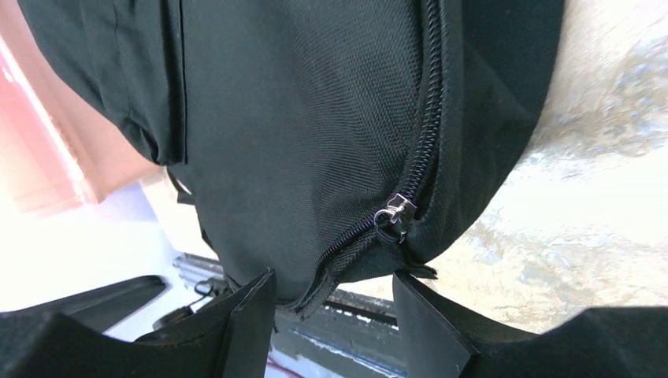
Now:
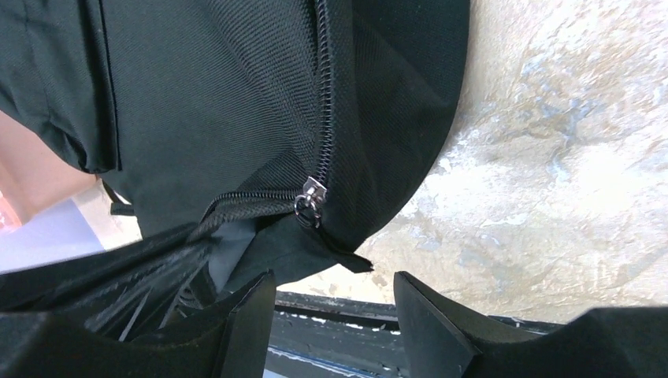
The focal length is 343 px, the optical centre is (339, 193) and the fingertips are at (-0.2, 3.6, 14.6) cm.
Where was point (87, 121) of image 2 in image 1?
[160, 118]
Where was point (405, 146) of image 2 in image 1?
[483, 158]
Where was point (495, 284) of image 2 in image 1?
[560, 306]
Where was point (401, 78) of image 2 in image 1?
[489, 90]
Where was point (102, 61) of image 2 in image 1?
[178, 64]
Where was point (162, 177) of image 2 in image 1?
[222, 175]
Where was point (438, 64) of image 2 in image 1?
[526, 74]
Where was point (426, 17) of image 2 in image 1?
[517, 23]
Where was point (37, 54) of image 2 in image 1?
[123, 57]
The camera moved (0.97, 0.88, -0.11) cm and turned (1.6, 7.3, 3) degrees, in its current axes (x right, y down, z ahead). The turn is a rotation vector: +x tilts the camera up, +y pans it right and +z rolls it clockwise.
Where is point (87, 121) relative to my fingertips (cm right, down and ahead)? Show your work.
In image 1: (160, 118)
Lens distortion: small
With the camera's turn undone = (160, 118) rotated by (-1.6, -7.3, -3) degrees = (97, 134)
Disparity in y = 134 - 121 = 13 px
Pixels from centre = 134 - 193 = -59 px
Depth = (focal length × move down - pixels from centre × move ahead) / disparity = (343 × 0.88 - (-59) × (-0.11)) / 13 = (301.84 - 6.49) / 13 = 295.35 / 13 = 22.7 cm
Right of the camera ≈ -17.0 cm
Down from the camera ≈ -4.8 cm
From the fingertips = (right, down, depth) - fingertips = (-17.0, -4.8, 22.7) - (-0.2, 3.6, 14.6) = (-16.8, -8.4, 8.1) cm
Between the fingers? no
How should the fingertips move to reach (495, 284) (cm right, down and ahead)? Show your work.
In image 1: (560, 306)
Lens distortion: small, but the parallax is too slight for a reliable depth
Estimated depth ≈ 21.3 cm
Right of the camera = (x - centre x) × depth / focal length = (495 - 339) × 21.3 / 343 = 9.7 cm
Down from the camera = (y - centre y) × depth / focal length = (284 - 193) × 21.3 / 343 = 5.7 cm
From the fingertips = (right, down, depth) - fingertips = (9.7, 5.7, 21.3) - (-0.2, 3.6, 14.6) = (9.9, 2.1, 6.7) cm
Between the fingers? no
